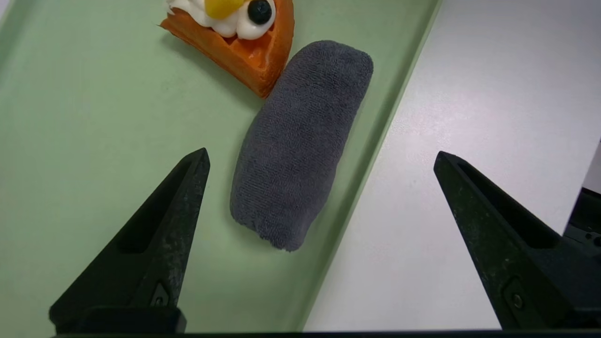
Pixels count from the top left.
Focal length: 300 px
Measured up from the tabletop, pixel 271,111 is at 2 in.
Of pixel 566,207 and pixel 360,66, pixel 360,66 is higher.
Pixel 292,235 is 2 in above the tabletop.
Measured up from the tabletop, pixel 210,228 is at 0 in.
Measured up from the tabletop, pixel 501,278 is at 5 in.
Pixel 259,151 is 2 in above the tabletop.
